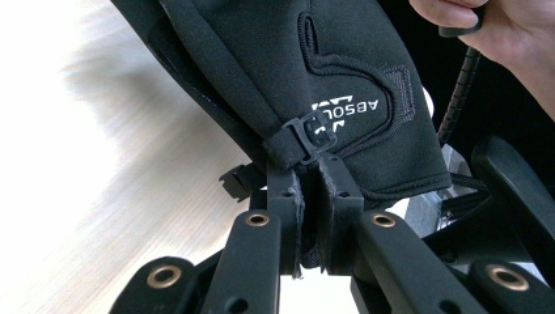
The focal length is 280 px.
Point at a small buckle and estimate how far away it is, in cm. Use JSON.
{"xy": [313, 149], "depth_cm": 9.2}
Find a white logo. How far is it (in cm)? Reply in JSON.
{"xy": [338, 110], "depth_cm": 10.6}
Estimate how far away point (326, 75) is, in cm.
10.3
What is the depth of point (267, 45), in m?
0.093
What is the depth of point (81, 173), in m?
0.145
